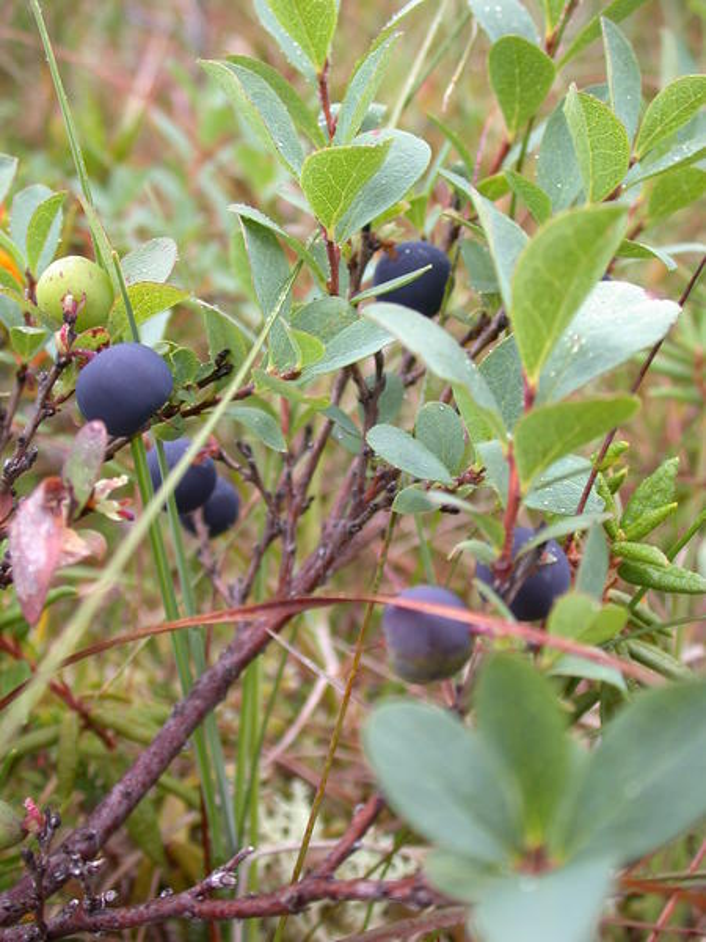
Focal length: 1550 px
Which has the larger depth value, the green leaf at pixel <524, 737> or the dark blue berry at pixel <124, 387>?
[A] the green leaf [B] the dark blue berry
B
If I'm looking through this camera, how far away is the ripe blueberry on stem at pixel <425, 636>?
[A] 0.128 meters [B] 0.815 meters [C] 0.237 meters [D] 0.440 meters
A
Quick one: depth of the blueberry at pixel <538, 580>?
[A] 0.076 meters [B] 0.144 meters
B
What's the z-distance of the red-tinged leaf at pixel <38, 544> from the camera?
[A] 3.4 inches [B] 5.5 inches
B
